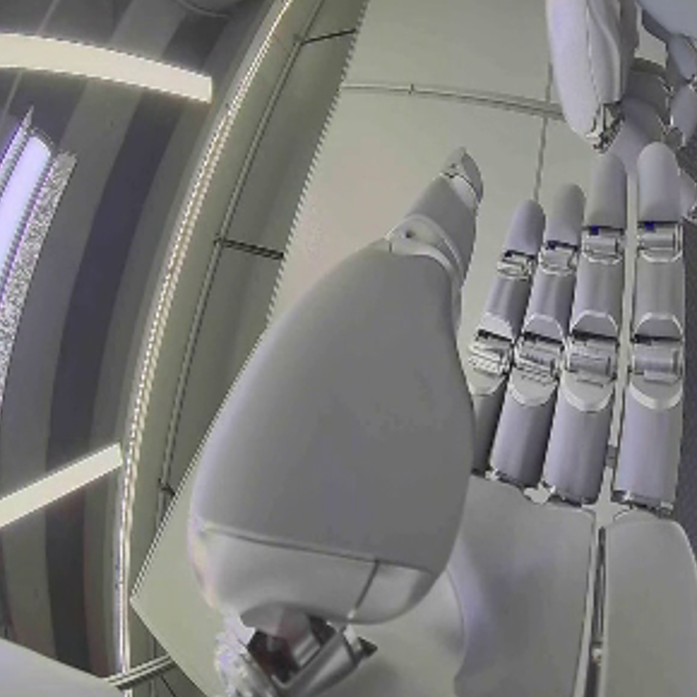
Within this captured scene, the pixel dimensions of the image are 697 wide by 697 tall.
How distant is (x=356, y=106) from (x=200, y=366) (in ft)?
4.596

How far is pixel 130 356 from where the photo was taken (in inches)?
60.89

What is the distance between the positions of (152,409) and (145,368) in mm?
200

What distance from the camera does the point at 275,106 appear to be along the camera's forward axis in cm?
176.2

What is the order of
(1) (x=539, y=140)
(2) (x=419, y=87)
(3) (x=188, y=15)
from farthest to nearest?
(3) (x=188, y=15) → (2) (x=419, y=87) → (1) (x=539, y=140)

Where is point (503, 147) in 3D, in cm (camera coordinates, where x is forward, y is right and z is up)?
(82.9, 45.9, 48.7)

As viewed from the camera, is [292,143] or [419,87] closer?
[419,87]

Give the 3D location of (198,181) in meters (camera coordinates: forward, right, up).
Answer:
(1.540, -0.807, 0.653)

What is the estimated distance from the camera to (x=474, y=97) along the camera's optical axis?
2.867 feet

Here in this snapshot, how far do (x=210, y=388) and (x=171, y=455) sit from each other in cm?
46.4

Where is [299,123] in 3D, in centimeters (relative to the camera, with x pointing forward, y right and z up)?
(164.3, -31.2, 97.9)

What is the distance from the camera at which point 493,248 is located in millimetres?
837

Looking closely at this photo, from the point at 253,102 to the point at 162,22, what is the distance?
710 millimetres

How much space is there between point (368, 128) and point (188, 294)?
122.6 centimetres

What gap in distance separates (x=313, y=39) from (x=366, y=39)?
0.854m

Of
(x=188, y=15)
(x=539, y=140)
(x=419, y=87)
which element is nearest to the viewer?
(x=539, y=140)

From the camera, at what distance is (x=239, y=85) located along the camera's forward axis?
1.530 metres

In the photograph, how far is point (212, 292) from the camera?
182.7 centimetres

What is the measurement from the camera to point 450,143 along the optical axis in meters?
0.909

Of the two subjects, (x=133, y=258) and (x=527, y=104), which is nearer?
(x=527, y=104)

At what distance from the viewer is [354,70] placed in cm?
111.5

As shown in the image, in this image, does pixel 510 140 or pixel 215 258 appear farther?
pixel 215 258

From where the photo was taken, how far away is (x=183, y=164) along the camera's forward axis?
1509 mm
